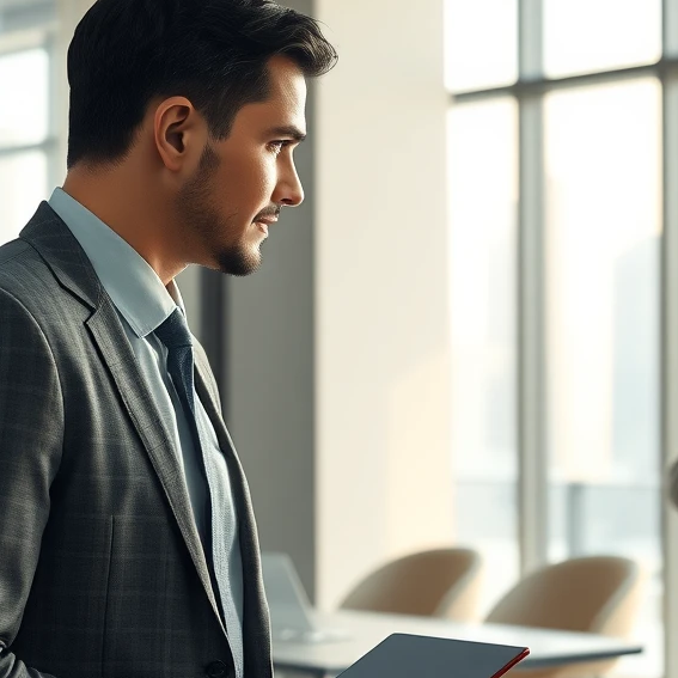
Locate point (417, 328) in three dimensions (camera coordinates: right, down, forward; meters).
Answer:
(0.37, -0.05, 8.54)

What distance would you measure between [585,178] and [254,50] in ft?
24.7

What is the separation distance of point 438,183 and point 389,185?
13.0 inches

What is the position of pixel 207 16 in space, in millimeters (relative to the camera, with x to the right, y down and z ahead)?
(-116, -285, 1609)

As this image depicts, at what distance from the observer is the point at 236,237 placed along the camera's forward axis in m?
1.64

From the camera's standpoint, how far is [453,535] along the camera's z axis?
29.3 ft

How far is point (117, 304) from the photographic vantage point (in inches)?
63.9

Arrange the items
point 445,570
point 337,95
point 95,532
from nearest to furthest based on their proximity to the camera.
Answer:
point 95,532 → point 445,570 → point 337,95

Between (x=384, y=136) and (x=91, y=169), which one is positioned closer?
(x=91, y=169)

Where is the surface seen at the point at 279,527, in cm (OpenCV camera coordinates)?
(-28, 87, 837)

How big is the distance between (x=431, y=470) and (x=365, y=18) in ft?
6.99

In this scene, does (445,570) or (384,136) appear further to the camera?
(384,136)

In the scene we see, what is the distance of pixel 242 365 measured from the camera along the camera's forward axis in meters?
8.53

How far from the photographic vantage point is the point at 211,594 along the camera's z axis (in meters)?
1.51

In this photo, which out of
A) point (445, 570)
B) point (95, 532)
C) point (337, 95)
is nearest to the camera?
point (95, 532)

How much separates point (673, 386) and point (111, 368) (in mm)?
7173

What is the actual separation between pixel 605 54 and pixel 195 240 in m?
7.39

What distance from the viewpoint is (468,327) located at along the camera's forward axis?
950 cm

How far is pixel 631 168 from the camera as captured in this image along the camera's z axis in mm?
8804

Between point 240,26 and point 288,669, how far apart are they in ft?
11.2

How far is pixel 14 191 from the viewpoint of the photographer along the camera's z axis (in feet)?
25.4

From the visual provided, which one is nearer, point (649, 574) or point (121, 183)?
point (121, 183)

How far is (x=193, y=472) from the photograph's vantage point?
5.35ft
